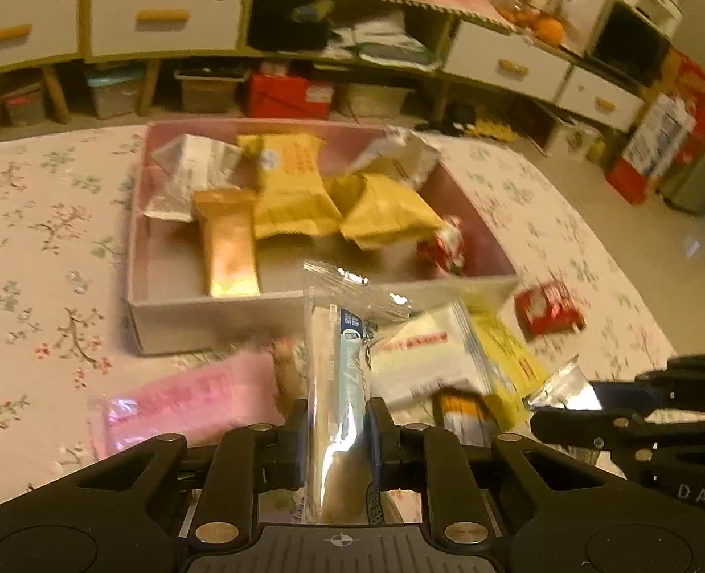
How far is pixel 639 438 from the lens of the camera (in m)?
0.125

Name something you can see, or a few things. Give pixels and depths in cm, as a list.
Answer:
- pink packet (184, 402): 17.8 cm
- pink box (160, 324): 20.4 cm
- white packet (422, 363): 24.0 cm
- small red packet (546, 305): 30.2 cm
- silver wrapper (564, 390): 17.9 cm
- gold bar (227, 248): 25.8 cm

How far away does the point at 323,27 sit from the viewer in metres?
0.899

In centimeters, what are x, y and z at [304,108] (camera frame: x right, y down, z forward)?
(-12.7, -47.9, 107.2)

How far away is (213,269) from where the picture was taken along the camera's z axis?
248 millimetres

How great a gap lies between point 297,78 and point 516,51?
2.107 feet

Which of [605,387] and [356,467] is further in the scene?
[605,387]

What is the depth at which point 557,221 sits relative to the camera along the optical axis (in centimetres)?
44.8

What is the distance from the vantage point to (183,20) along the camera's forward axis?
77.8 cm

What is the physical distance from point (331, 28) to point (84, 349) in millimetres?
1017

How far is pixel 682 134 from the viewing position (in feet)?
3.743

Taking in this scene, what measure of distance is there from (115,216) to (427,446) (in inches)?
11.69

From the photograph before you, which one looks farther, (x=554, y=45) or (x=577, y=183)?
(x=577, y=183)

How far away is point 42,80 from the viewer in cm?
76.4

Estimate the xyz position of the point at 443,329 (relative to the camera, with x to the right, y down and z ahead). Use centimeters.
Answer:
(5.6, 2.6, 25.9)

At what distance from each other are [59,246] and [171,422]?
18.4 cm

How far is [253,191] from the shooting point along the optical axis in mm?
286

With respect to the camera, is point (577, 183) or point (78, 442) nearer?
point (78, 442)
